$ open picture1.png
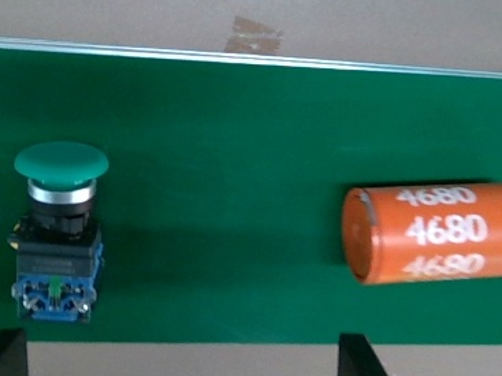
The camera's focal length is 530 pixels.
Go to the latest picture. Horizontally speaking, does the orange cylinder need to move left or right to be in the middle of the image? left
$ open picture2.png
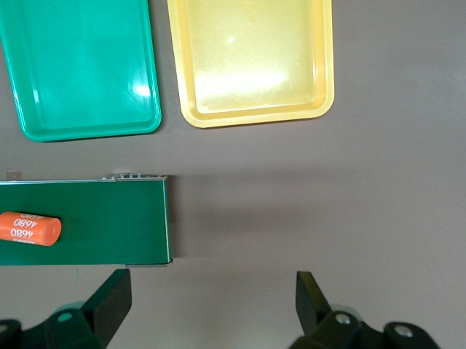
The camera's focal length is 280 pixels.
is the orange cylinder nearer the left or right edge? left
